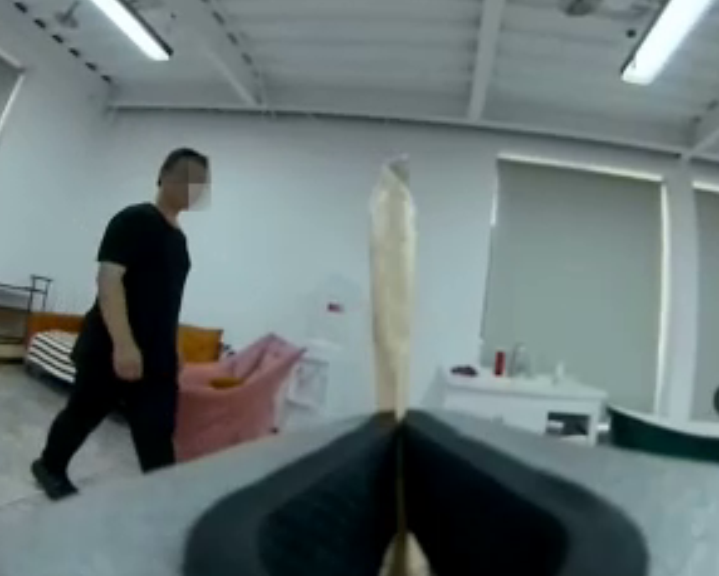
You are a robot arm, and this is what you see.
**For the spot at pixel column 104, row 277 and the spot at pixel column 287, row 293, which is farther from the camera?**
the spot at pixel column 287, row 293

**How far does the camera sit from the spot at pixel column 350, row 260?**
9.7 feet

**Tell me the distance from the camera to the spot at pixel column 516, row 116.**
8.6 feet

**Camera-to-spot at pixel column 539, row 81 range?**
7.6 feet

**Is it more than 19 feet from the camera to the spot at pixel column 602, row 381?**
no

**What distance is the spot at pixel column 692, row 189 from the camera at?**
8.3 feet

